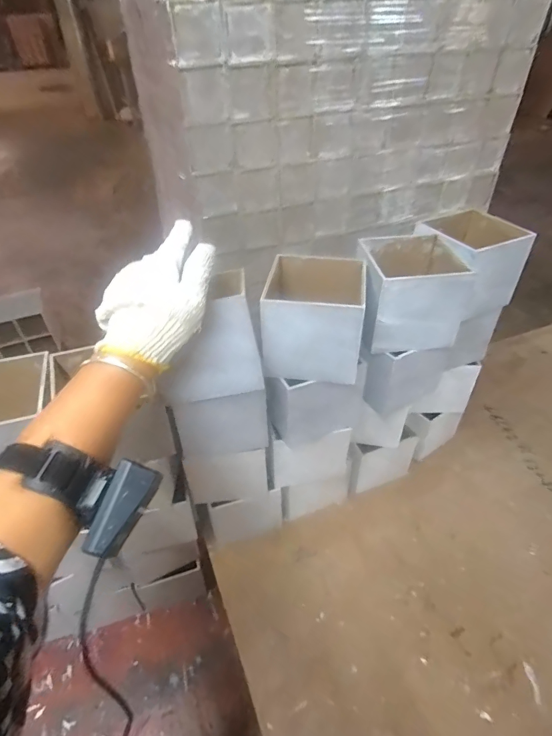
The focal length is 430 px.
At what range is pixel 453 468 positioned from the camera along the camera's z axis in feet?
2.58

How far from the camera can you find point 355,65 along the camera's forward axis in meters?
1.05

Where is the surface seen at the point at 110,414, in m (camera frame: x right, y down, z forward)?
(-0.131, 0.037, 0.338)

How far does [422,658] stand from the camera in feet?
1.88

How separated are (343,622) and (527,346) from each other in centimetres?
85.6

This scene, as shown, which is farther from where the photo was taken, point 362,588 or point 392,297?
point 362,588

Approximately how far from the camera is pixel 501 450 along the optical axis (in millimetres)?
815

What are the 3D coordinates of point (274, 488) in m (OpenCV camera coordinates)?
(-0.003, 0.182, 0.647)

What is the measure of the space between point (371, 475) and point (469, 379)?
0.23 meters

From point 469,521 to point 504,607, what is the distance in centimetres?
12.8

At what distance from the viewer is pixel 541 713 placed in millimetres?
522

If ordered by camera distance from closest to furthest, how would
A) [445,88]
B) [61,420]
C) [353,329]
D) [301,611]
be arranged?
[61,420]
[353,329]
[301,611]
[445,88]

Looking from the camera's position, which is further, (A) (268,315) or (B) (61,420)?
(A) (268,315)

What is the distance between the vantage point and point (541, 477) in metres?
0.78

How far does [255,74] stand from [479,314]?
786mm

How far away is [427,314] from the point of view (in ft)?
1.70

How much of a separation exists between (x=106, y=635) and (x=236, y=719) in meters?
0.27

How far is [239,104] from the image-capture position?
101.2 centimetres

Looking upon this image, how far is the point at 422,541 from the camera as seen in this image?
0.70 m

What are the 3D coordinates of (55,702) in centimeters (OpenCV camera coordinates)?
(-36.0, 54.5, 69.6)

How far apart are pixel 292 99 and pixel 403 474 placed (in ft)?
2.99

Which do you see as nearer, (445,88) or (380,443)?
(380,443)

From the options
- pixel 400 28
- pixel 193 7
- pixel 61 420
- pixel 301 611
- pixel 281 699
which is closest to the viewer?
pixel 61 420
